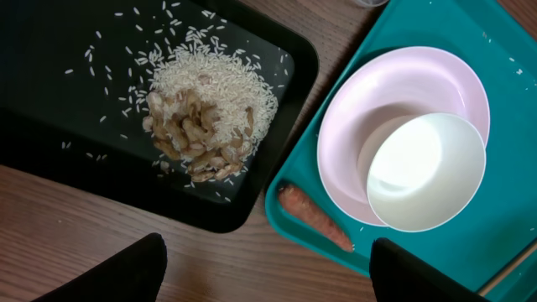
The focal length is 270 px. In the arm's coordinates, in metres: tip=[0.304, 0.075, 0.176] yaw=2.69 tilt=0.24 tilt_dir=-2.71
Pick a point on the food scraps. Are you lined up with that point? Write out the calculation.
Food scraps: at (205, 109)
Spot straight below the gripper: (240, 140)
Error right in the image: about -0.029 m
Error up in the image: about 0.030 m
Image right, in the arm's axes = (cos(yaw), sin(yaw)) = (cos(2.69), sin(2.69)) = (-0.900, 0.436)
Image up, in the arm's axes = (-sin(yaw), cos(yaw)) = (-0.436, -0.900)
Move = error right * image right + error up * image up = -0.029 * (-0.900, 0.436) + 0.030 * (-0.436, -0.900) = (0.013, -0.040) m
New position = tip + move = (0.304, 0.075) + (0.013, -0.040) = (0.317, 0.035) m
Length of the move = sqrt(0.013^2 + (-0.040)^2) = 0.042 m
Lined up (within 0.02 m)? 0.042 >= 0.02, so no
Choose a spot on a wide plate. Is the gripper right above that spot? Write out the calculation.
Wide plate: at (352, 143)
Spot straight below the gripper: (240, 140)
Error right in the image: about 0.115 m
Error up in the image: about -0.008 m
Image right, in the arm's axes = (cos(yaw), sin(yaw)) = (cos(2.69), sin(2.69)) = (-0.900, 0.436)
Image up, in the arm's axes = (-sin(yaw), cos(yaw)) = (-0.436, -0.900)
Move = error right * image right + error up * image up = 0.115 * (-0.900, 0.436) + (-0.008) * (-0.436, -0.900) = (-0.100, 0.057) m
New position = tip + move = (0.304, 0.075) + (-0.100, 0.057) = (0.204, 0.132) m
Length of the move = sqrt((-0.100)^2 + 0.057^2) = 0.115 m
Lined up (within 0.02 m)? 0.115 >= 0.02, so no
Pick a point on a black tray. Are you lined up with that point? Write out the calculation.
Black tray: at (50, 84)
Spot straight below the gripper: (240, 140)
Error right in the image: about -0.159 m
Error up in the image: about 0.051 m
Image right, in the arm's axes = (cos(yaw), sin(yaw)) = (cos(2.69), sin(2.69)) = (-0.900, 0.436)
Image up, in the arm's axes = (-sin(yaw), cos(yaw)) = (-0.436, -0.900)
Move = error right * image right + error up * image up = -0.159 * (-0.900, 0.436) + 0.051 * (-0.436, -0.900) = (0.121, -0.115) m
New position = tip + move = (0.304, 0.075) + (0.121, -0.115) = (0.425, -0.040) m
Length of the move = sqrt(0.121^2 + (-0.115)^2) = 0.167 m
Lined up (within 0.02 m)? 0.167 >= 0.02, so no
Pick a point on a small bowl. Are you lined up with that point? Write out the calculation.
Small bowl: at (428, 171)
Spot straight below the gripper: (240, 140)
Error right in the image: about 0.204 m
Error up in the image: about -0.040 m
Image right, in the arm's axes = (cos(yaw), sin(yaw)) = (cos(2.69), sin(2.69)) = (-0.900, 0.436)
Image up, in the arm's axes = (-sin(yaw), cos(yaw)) = (-0.436, -0.900)
Move = error right * image right + error up * image up = 0.204 * (-0.900, 0.436) + (-0.040) * (-0.436, -0.900) = (-0.166, 0.125) m
New position = tip + move = (0.304, 0.075) + (-0.166, 0.125) = (0.138, 0.200) m
Length of the move = sqrt((-0.166)^2 + 0.125^2) = 0.208 m
Lined up (within 0.02 m)? 0.208 >= 0.02, so no
